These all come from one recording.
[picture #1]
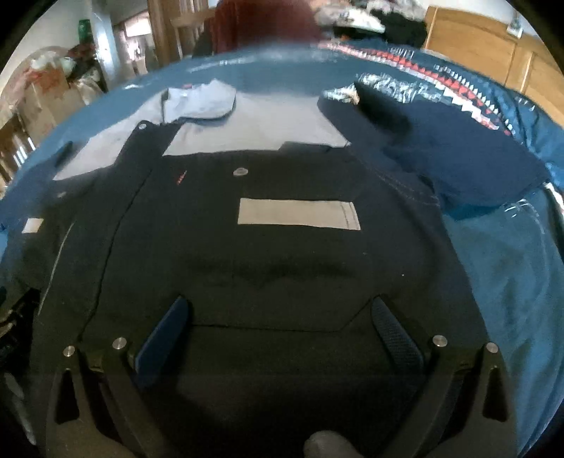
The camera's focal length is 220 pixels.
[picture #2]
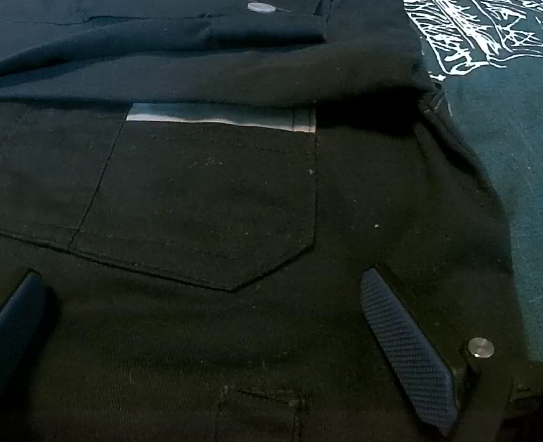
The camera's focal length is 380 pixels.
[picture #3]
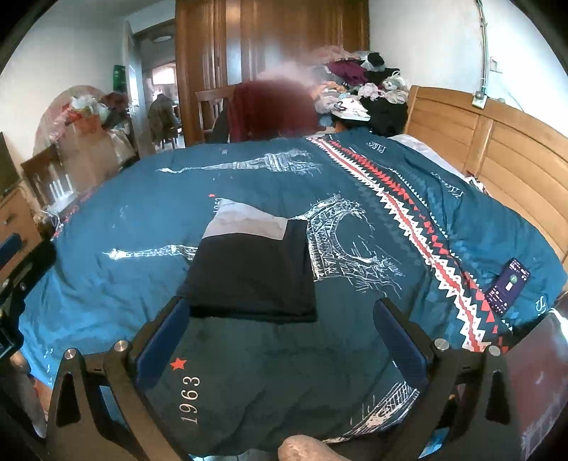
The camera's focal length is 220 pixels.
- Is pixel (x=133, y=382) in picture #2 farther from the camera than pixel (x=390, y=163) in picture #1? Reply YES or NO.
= NO
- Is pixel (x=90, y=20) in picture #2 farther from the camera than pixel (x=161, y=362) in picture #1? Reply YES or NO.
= YES
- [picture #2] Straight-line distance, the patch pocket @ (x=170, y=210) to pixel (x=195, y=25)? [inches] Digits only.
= 3.9
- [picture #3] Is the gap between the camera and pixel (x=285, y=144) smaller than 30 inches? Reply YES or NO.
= NO
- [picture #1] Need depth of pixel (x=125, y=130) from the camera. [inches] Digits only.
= 9.0
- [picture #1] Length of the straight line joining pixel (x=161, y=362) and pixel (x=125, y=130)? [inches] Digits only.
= 12.4
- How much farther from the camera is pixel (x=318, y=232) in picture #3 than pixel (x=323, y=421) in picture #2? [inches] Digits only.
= 18.4
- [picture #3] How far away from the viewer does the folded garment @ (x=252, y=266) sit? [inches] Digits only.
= 17.1
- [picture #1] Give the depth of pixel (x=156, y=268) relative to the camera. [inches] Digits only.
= 4.4
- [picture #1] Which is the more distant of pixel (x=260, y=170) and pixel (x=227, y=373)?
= pixel (x=260, y=170)
